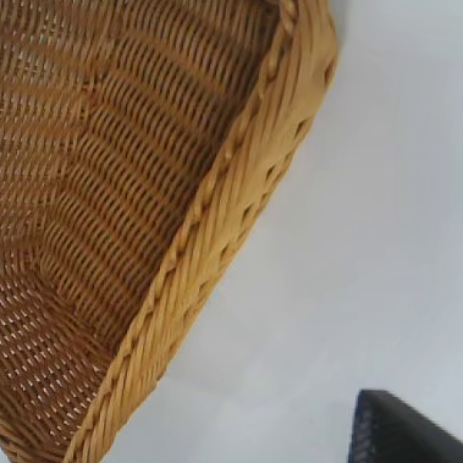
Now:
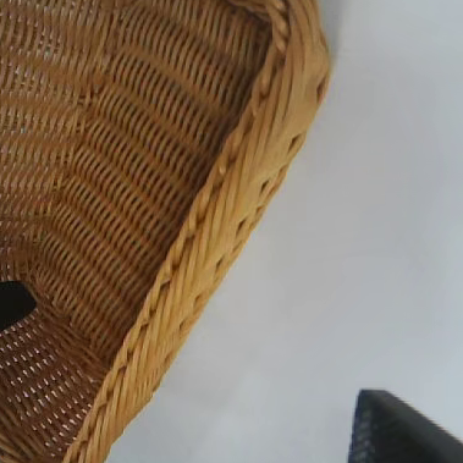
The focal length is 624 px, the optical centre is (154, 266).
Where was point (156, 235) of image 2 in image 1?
[161, 222]
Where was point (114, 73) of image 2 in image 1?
[118, 59]
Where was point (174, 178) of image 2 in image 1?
[178, 165]
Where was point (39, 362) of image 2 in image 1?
[44, 351]
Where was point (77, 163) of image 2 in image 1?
[81, 149]
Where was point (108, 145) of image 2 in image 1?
[112, 132]
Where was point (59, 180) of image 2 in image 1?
[63, 167]
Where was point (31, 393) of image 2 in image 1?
[35, 382]
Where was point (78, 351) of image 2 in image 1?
[83, 340]
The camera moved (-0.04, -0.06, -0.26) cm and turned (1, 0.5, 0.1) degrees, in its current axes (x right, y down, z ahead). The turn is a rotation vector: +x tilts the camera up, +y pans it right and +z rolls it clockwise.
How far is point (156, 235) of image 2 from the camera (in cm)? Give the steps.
In image 1: (161, 222)
Lens distortion: small
Without the rotation = (161, 222) rotated by (-1, -0.5, -0.1) degrees = (155, 233)
Disparity in y = 233 - 235 = -2 px, too small to triangulate
Depth: about 34.5 cm
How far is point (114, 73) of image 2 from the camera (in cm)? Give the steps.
In image 1: (118, 59)
Lens distortion: small
Without the rotation = (118, 59) rotated by (-1, -0.5, -0.1) degrees = (112, 71)
Disparity in x = 112 - 114 = -2 px, too small to triangulate
Depth: about 35.3 cm
